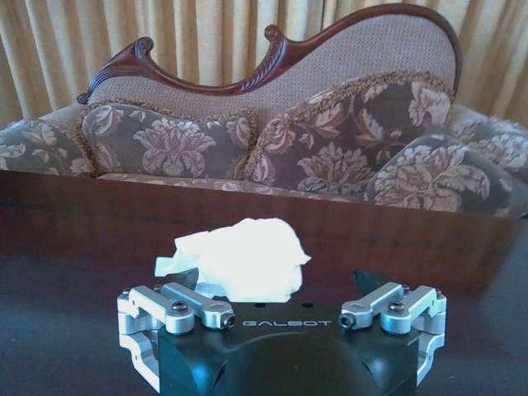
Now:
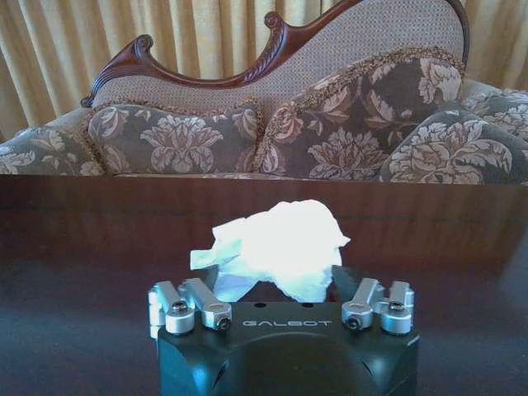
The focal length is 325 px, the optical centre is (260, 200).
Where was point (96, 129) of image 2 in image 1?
[89, 126]
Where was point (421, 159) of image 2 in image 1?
[404, 180]
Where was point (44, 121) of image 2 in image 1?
[38, 114]
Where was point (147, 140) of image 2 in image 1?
[140, 141]
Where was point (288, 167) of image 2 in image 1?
[277, 177]
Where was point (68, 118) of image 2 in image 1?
[62, 113]
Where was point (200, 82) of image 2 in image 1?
[197, 87]
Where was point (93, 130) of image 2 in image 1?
[87, 127]
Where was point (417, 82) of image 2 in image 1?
[407, 104]
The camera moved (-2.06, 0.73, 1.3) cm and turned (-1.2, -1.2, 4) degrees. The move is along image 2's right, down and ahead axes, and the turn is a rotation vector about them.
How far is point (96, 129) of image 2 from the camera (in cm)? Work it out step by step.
Same point in image 1: (89, 126)
Lens distortion: small
Corrected for the turn = (89, 126) rotated by (1.2, 1.2, -4) degrees = (92, 131)
Shift in x = 92 - 96 = -4 px, too small to triangulate
Depth ≈ 126.3 cm
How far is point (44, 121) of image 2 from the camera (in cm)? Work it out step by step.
Same point in image 1: (38, 114)
Lens distortion: small
Corrected for the turn = (38, 114) rotated by (1.2, 1.2, -4) degrees = (41, 123)
Shift in x = 41 - 44 = -3 px, too small to triangulate
Depth ≈ 210.9 cm
